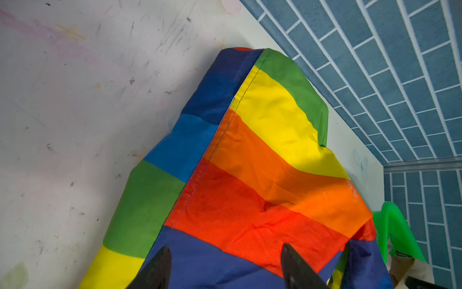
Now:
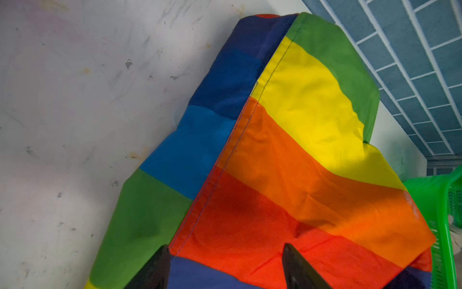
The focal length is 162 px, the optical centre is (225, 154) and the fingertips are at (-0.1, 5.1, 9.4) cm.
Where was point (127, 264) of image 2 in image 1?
[133, 231]
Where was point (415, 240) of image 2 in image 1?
[356, 216]
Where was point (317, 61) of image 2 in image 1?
[278, 83]
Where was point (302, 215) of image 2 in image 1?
[268, 196]
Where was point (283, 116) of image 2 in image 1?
[254, 123]
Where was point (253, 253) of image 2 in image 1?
[232, 225]
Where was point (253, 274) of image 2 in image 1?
[233, 245]
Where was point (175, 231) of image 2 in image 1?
[172, 207]
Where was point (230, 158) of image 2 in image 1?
[214, 152]
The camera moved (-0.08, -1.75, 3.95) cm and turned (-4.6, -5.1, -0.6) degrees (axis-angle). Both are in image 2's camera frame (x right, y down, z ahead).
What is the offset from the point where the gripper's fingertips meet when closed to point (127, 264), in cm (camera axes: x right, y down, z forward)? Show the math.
Match in image 1: (133, 231)
Lens distortion: small
Corrected for the turn = (133, 231) rotated by (4.6, 5.1, 0.6) degrees = (153, 212)
Shift in y = 212 - 264 = -52 px
Pixels from centre = 212 - 154 = 58 px
Depth = (focal length * move down - pixels from centre * move ahead) / shift = (162 * (-1.75) - 58 * 3.95) / (-52) = (-283.5 - 229.1) / (-52) = -512.6 / (-52) = 9.9 cm
Right of the camera ~ -6.0 cm
Down from the camera ~ 6.2 cm
From the fingertips = (right, down, depth) - fingertips = (-6.0, 6.2, 9.9) - (-0.1, 5.1, 9.4) = (-5.9, 1.1, 0.5) cm
Is that point where the fingertips would close? no
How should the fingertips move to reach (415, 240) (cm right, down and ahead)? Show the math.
Match in image 1: (356, 216)
Lens distortion: small
Corrected for the turn = (356, 216) rotated by (4.6, 5.1, 0.6) degrees = (377, 207)
Shift in x = 377 - 415 = -38 px
Pixels from centre = 377 - 225 = 152 px
Depth = (focal length * move right - pixels from centre * move ahead) / shift = (162 * (-0.08) - 152 * 3.95) / (-38) = (-12.96 - 600.4) / (-38) = -613.36 / (-38) = 16.1 cm
Right of the camera ~ 19.0 cm
Down from the camera ~ 7.9 cm
From the fingertips = (right, down, depth) - fingertips = (19.0, 7.9, 16.1) - (-0.1, 5.1, 9.4) = (19.1, 2.8, 6.7) cm
Is that point where the fingertips would close? no
